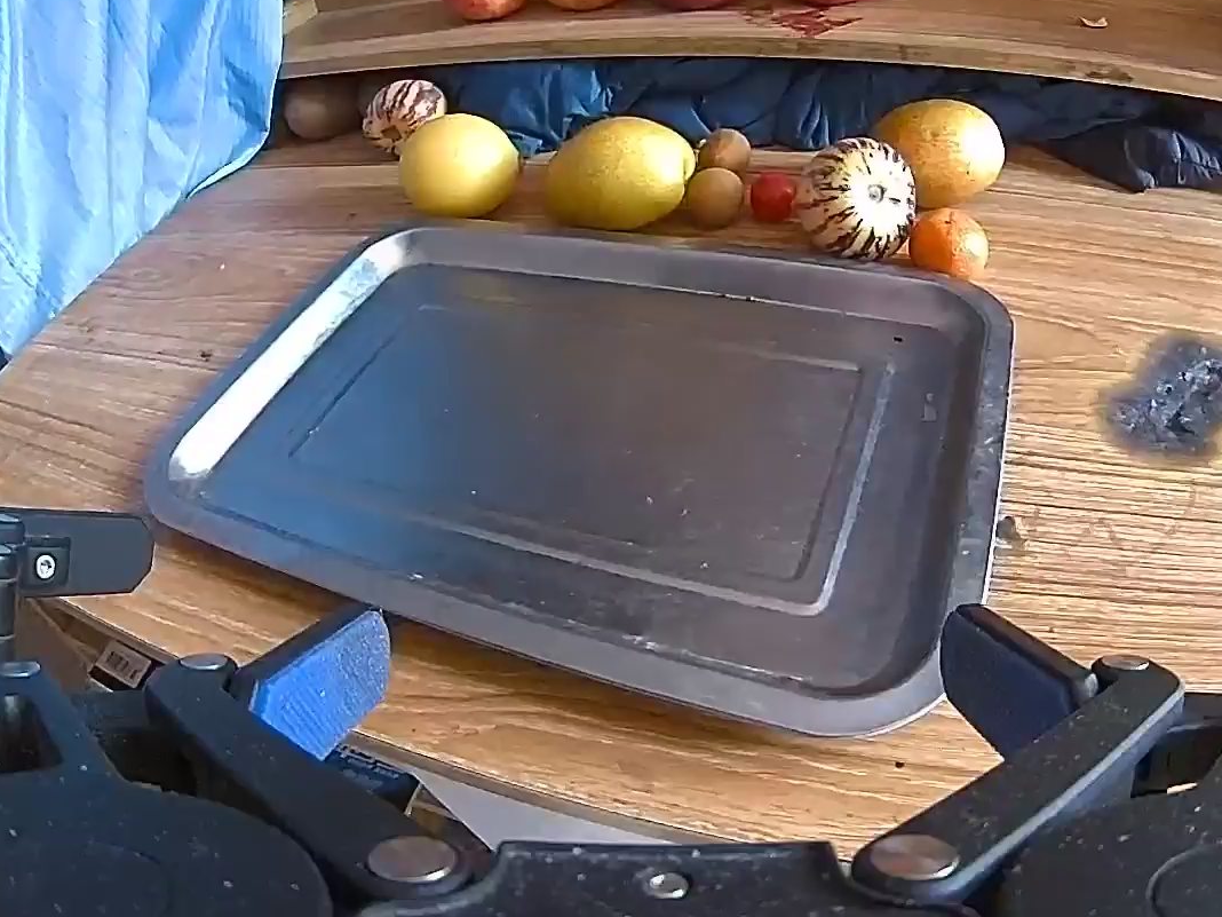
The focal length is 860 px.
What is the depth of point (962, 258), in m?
0.312
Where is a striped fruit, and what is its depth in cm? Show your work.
Location: (855, 203)
Edges: (856, 137), (856, 258)
Apparent size = 258 - 137 = 121 px
Real size ~ 4.8 cm
Depth = focal length * real size / apparent size = 860 * 4.8 / 121 = 34.1 cm
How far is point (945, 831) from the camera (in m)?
0.060
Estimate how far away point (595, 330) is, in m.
0.325
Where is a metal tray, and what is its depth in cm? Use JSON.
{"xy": [676, 472], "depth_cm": 26.2}
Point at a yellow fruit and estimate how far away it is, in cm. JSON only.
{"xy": [460, 166], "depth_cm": 40.1}
